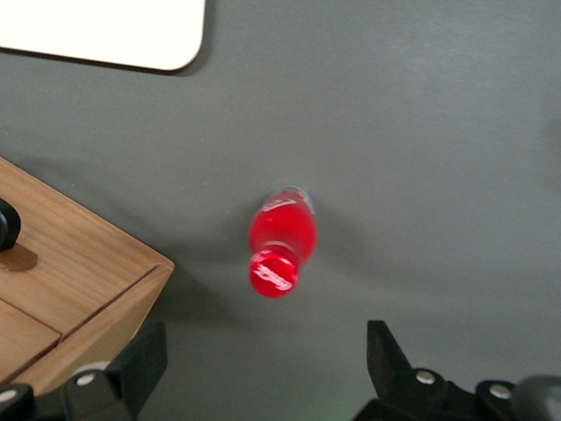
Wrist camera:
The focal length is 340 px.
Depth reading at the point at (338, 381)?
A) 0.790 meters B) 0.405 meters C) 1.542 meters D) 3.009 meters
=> B
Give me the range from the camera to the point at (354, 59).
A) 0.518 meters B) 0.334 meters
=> B
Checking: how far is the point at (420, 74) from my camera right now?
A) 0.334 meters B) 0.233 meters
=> A
